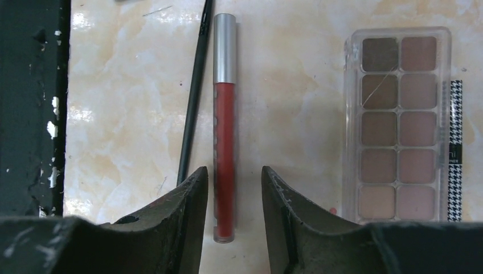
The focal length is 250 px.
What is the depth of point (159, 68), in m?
0.16
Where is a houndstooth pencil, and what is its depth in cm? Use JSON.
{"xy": [455, 148], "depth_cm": 14.0}
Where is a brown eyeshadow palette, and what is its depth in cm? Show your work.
Pixel: (398, 123)
Endpoints: (346, 123), (448, 125)
Size in the image = sqrt((448 - 346)^2 + (125 - 123)^2) = 102 px
Physical size ≈ 5.7 cm
Depth = focal length * physical size / size in the image = 250 * 5.7 / 102 = 14.0 cm
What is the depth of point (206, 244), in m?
0.16
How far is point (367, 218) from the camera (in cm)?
14.6
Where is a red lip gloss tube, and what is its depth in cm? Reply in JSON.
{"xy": [224, 142], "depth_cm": 14.5}
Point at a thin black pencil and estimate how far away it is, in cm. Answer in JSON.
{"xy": [192, 97], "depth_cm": 15.2}
